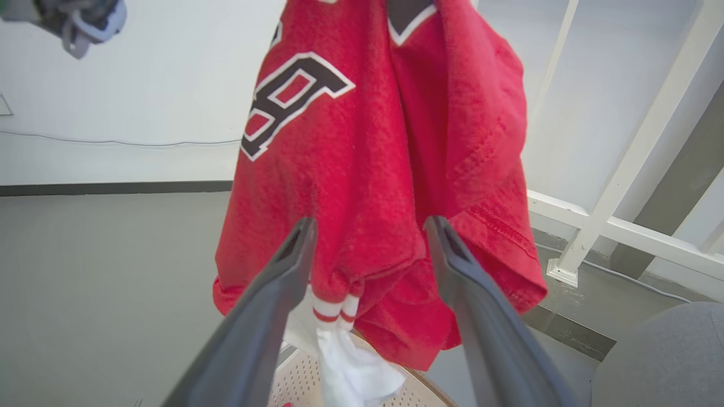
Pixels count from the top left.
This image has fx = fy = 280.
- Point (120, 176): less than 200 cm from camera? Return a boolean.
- true
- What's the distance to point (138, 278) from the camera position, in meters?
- 0.670 m, roughly.
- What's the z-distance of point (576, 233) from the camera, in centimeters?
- That's 65.7 cm.
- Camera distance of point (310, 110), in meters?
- The camera is 0.137 m from point (310, 110).
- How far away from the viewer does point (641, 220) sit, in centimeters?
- It's roughly 74.0 cm from the lens.
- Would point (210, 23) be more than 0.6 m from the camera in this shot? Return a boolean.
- true
